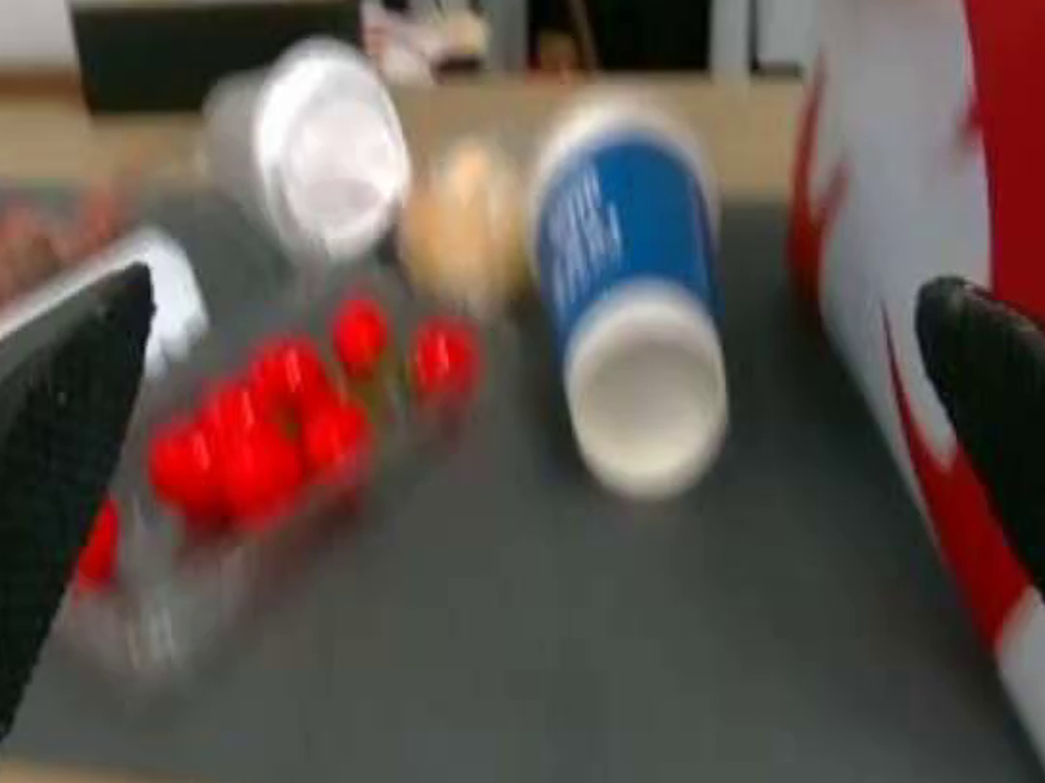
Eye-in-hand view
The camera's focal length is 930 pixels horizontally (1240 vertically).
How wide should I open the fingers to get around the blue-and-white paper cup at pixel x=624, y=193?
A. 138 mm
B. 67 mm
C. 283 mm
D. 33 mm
B
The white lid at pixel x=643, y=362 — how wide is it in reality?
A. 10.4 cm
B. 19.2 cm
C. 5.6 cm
C
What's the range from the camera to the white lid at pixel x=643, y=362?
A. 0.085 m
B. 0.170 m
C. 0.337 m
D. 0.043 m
C
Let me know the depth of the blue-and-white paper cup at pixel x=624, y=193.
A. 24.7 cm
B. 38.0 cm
B
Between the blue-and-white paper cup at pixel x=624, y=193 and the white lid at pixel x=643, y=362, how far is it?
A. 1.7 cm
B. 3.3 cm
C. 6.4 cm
C
